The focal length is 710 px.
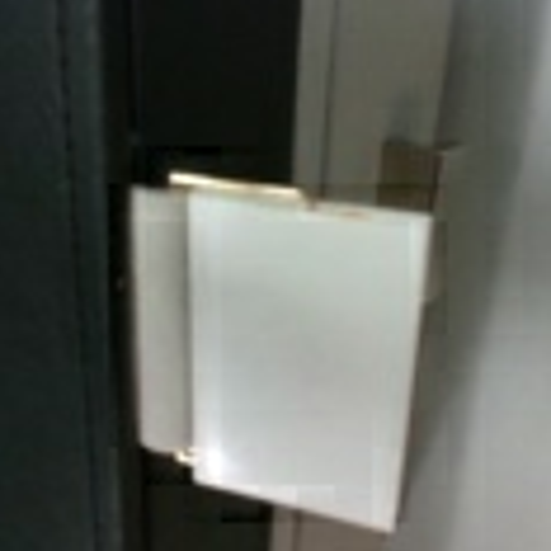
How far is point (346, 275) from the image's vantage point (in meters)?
0.086

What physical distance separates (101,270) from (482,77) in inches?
4.62

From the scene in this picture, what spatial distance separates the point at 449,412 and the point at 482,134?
82 millimetres

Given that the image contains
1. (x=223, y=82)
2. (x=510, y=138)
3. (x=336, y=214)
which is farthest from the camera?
(x=510, y=138)

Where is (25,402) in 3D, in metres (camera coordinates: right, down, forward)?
(-0.041, 0.021, 0.118)

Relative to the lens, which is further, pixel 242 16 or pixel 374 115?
pixel 374 115

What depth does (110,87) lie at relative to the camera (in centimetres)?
9.3

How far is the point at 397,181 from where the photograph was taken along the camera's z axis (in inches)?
6.08

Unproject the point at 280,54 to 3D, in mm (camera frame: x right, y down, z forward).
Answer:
(1, -36, 119)

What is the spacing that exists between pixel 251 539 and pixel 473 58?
126 millimetres

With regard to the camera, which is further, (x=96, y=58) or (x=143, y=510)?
(x=143, y=510)

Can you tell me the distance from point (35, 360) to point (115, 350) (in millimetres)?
16

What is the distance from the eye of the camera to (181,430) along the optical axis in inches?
4.26

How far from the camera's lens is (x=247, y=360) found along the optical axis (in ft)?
0.311

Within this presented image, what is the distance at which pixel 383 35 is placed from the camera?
14.5 centimetres

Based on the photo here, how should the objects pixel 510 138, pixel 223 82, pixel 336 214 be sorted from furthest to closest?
1. pixel 510 138
2. pixel 223 82
3. pixel 336 214

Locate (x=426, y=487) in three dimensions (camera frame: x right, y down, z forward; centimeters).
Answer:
(4.8, 6.7, 22.2)

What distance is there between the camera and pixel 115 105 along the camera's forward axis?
0.308 feet

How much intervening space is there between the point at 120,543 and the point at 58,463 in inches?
0.66

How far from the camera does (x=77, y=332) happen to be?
0.349 feet

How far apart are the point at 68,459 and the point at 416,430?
0.421 feet

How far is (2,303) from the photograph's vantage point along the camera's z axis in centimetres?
11.4

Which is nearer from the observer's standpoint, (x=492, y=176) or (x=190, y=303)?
(x=190, y=303)
